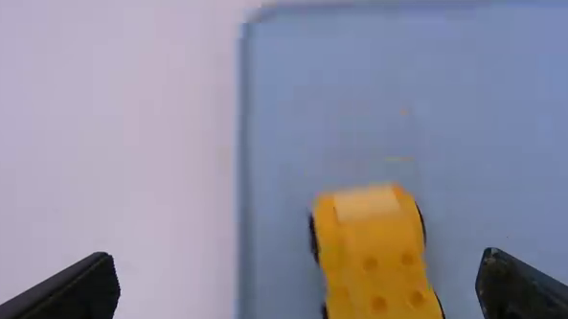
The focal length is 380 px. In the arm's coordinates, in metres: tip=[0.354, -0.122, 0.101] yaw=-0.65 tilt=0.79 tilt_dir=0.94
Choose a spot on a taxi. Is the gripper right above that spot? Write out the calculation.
Taxi: at (376, 275)
Spot straight below the gripper: (301, 268)
Error right in the image ≈ 0.033 m
Error up in the image ≈ -0.002 m
Image right, in the arm's axes = (cos(yaw), sin(yaw)) = (cos(-0.65), sin(-0.65)) = (0.796, -0.605)
Image up, in the arm's axes = (-sin(yaw), cos(yaw)) = (0.605, 0.796)
Move = error right · image right + error up · image up = 0.033 · (0.796, -0.605) + (-0.002) · (0.605, 0.796) = (0.025, -0.022) m
New position = tip + move = (0.354, -0.122) + (0.025, -0.022) = (0.379, -0.144) m
Length of the move = √(0.025² + (-0.022)²) = 0.033 m
Lined up (within 0.02 m)? 0.033 ≥ 0.02, so no
